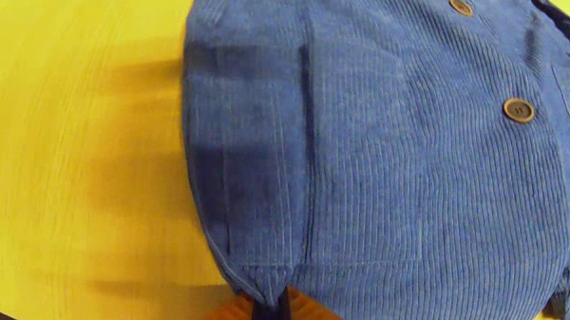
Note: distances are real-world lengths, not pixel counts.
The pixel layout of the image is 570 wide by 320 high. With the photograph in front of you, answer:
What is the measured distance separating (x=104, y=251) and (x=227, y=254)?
80 millimetres

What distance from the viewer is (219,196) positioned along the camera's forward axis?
15.1cm

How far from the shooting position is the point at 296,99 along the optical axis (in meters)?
0.163

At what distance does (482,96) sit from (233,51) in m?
0.162

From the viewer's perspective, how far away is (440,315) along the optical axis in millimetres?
127

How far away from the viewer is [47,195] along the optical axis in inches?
6.31

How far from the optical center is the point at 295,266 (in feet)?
0.449

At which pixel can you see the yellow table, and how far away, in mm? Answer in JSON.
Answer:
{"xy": [61, 154], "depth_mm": 168}

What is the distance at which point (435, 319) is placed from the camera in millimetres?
126

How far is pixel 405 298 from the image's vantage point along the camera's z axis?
0.433 feet

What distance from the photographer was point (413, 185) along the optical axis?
151 mm

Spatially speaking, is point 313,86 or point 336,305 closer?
point 336,305

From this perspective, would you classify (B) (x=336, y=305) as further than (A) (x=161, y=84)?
No

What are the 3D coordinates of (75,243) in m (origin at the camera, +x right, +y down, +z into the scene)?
(-0.132, 0.056, 0.152)

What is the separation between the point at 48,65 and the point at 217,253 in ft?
0.748

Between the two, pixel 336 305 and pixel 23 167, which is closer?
pixel 336 305

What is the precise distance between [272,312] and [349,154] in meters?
0.096

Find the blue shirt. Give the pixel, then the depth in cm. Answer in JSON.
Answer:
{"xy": [384, 125], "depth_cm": 15.9}

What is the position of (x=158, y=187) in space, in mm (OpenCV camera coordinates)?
(-72, 17, 160)
